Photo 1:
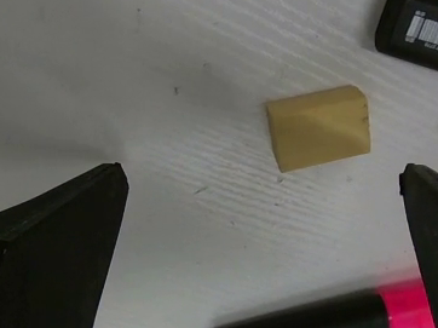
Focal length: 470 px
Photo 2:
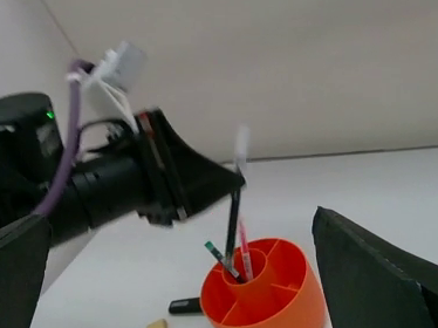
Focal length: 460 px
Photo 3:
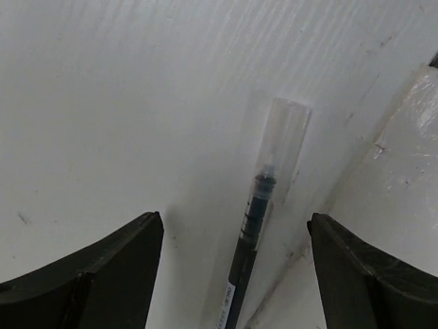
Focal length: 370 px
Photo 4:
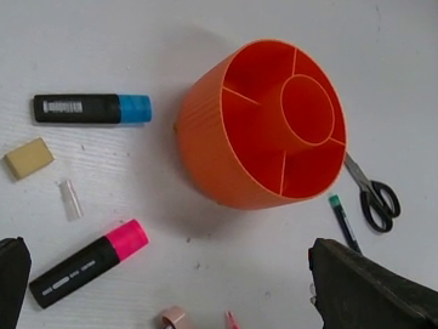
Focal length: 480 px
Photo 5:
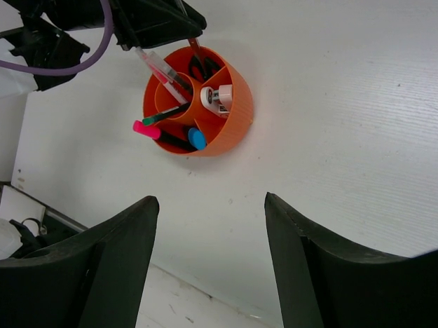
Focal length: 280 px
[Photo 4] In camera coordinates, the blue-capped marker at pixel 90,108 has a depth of 40.5 cm.
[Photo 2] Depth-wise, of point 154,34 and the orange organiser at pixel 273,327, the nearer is the orange organiser at pixel 273,327.
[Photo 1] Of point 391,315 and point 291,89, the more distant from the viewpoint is point 391,315.
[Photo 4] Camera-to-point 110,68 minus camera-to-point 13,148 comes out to 6.9 cm.
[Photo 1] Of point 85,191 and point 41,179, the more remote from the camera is point 41,179.
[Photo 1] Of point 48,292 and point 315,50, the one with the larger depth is point 315,50.
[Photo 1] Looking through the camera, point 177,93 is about 15.5 cm away.
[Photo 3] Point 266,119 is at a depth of 14.5 cm.
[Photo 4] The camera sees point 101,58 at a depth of 43.9 cm.
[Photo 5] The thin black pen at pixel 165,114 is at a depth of 36.1 cm.
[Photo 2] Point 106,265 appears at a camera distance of 95.6 cm.
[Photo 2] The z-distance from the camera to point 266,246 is 64.7 cm.
